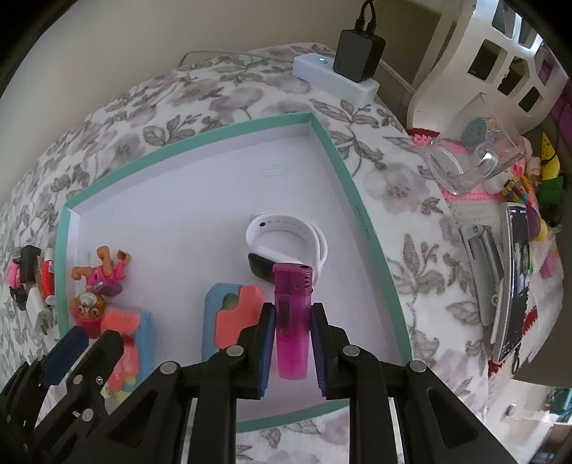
Taking depth into account, pixel x=187, y=225 and pixel x=292, y=189 are 9.4 cm apart.
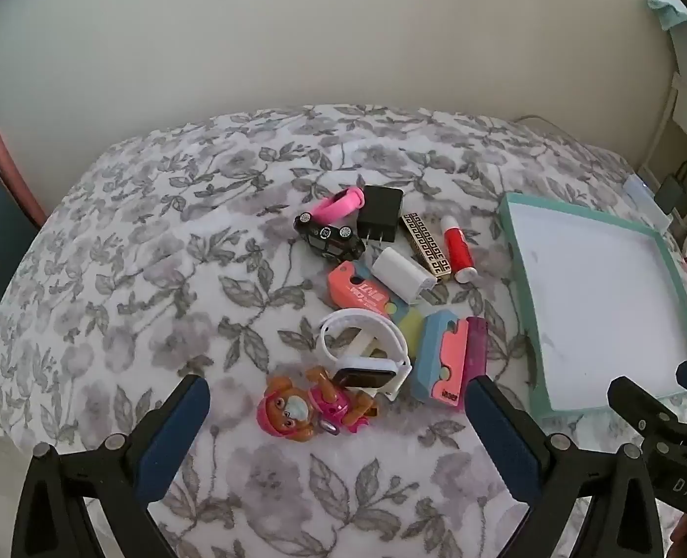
Taking depth into account, pixel x=414, y=305 and pixel x=197, y=396 are 20.1 cm apart.
